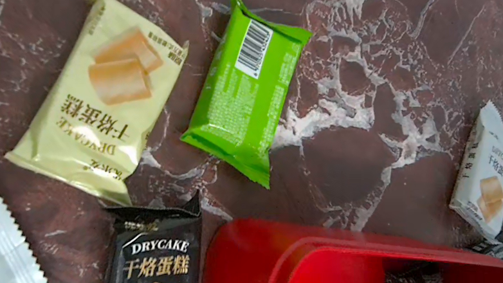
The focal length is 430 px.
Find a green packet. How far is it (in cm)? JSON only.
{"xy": [233, 125], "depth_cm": 21.0}
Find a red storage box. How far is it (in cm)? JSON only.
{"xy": [297, 262], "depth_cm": 17.0}
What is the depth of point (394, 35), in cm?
28.9
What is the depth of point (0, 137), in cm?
17.5
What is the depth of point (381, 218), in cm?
28.0
